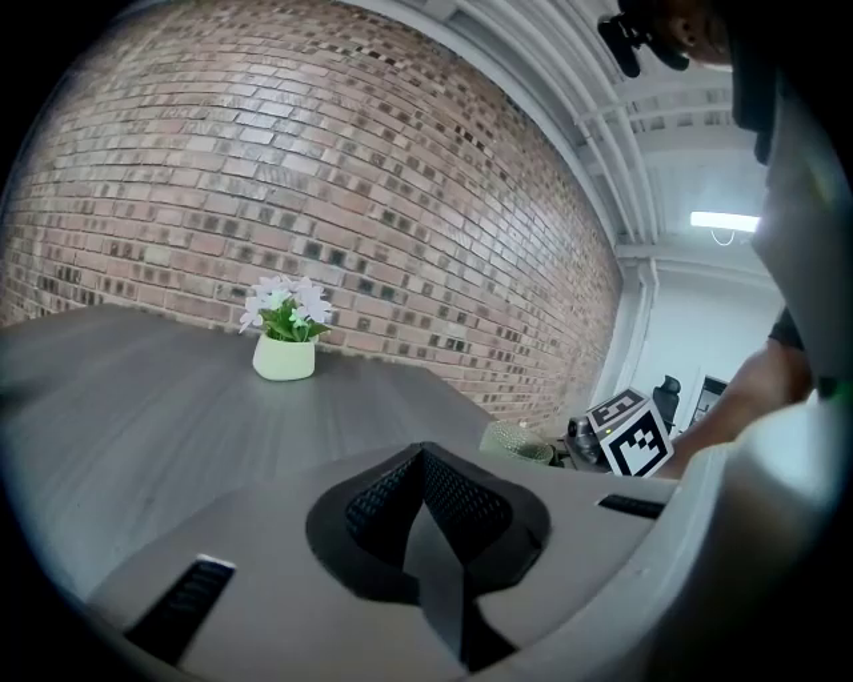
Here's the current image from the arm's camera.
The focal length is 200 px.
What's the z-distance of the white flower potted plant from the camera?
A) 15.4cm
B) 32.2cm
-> B
